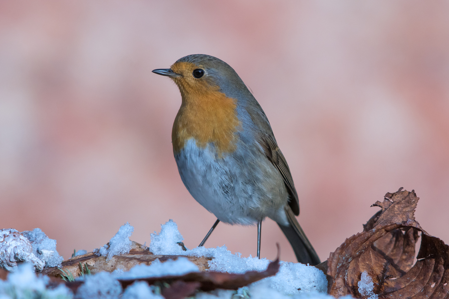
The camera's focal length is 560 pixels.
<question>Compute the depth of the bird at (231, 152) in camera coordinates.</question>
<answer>0.274 meters</answer>
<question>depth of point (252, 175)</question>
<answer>0.281 meters</answer>
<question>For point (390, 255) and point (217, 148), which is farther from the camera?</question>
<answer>Point (217, 148)</answer>
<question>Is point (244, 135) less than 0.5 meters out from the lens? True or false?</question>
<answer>True</answer>
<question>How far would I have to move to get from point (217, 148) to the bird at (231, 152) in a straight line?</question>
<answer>0.007 meters</answer>
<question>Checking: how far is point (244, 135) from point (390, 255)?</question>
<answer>0.103 meters</answer>
